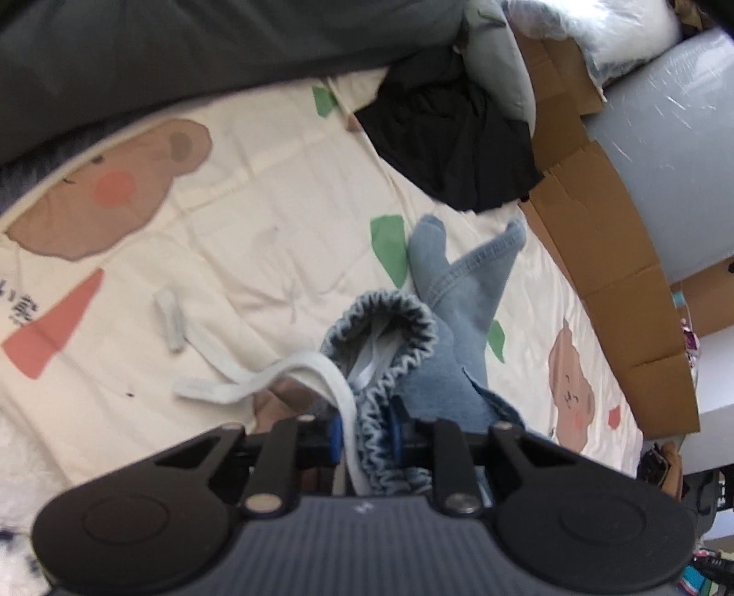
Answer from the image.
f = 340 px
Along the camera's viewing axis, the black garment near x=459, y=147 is 37.5 cm out.
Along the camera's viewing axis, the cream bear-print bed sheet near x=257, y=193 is 27.6 cm out.
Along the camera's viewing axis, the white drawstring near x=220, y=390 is 21.2 cm out.
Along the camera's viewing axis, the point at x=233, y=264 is 24.7 cm out.
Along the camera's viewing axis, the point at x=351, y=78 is 36.1 cm out.
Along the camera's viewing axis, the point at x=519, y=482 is 6.4 cm out.
